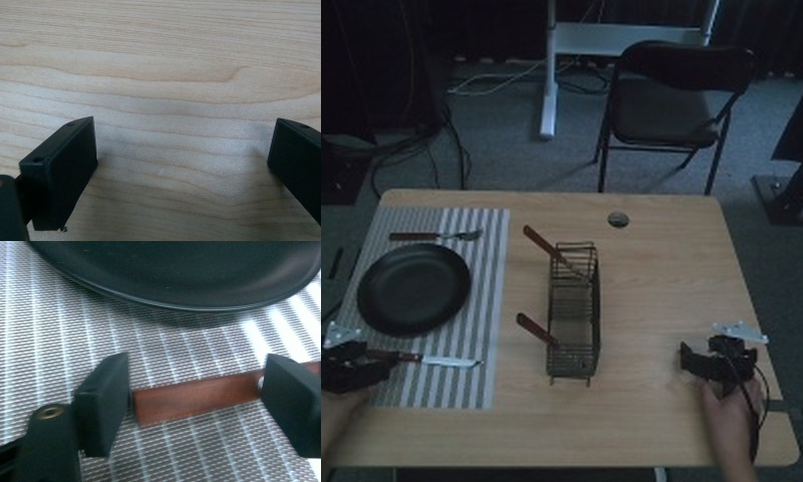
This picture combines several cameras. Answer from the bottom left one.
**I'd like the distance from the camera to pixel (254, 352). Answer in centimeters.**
12.4 centimeters

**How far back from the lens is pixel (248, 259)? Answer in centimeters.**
14.7 centimeters

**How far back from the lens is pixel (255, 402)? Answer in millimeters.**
110 millimeters

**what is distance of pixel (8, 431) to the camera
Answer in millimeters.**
96 millimeters

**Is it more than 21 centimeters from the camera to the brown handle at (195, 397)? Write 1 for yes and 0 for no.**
0

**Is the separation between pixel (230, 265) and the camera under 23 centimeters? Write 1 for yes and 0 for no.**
1

